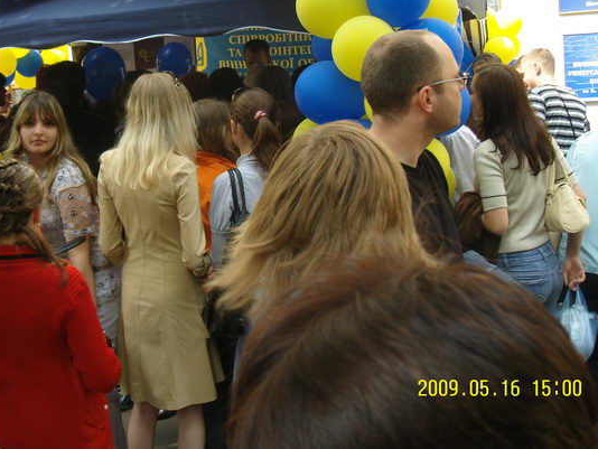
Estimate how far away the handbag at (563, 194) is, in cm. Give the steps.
Endpoints: (559, 156), (559, 233)
Physical span ≈ 26.5 cm
Span in pixels = 233 - 156 = 77 px
Focal length ≈ 900 px
Distance from the camera = focal length * physical span / span in pixels = 900 * 26.5 / 77 = 309.7 cm
